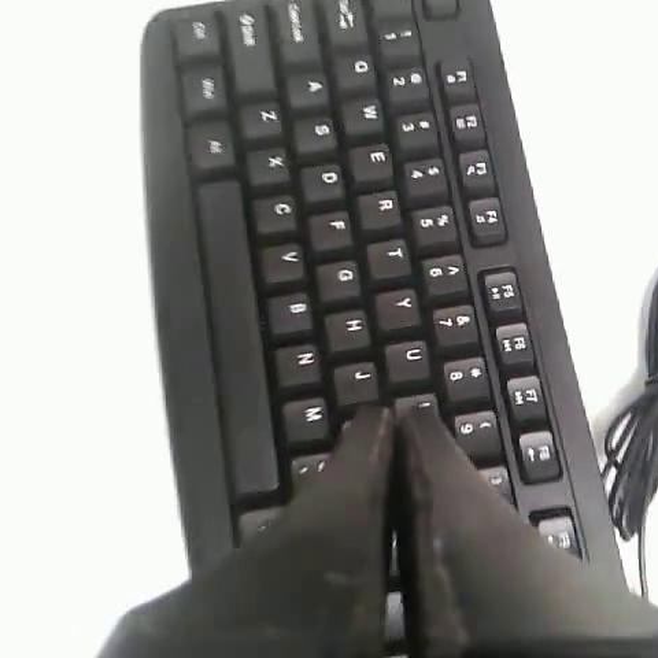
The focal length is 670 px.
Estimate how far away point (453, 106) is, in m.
0.259
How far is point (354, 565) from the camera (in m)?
0.066
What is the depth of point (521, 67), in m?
0.284
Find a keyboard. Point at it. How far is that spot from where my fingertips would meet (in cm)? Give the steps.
Where the fingertips would meet: at (396, 491), depth ≈ 12.0 cm
Keyboard: at (351, 259), depth ≈ 24.9 cm
Ahead = object depth - fingertip depth = 24.9 - 12.0 = 12.9 cm
Right of the fingertips ≈ -1.5 cm
Down from the fingertips ≈ -4.9 cm
Total distance = √(ahead² + right² + down²) = √(12.9² + (-1.5)² + (-4.9)²) = 13.9 cm
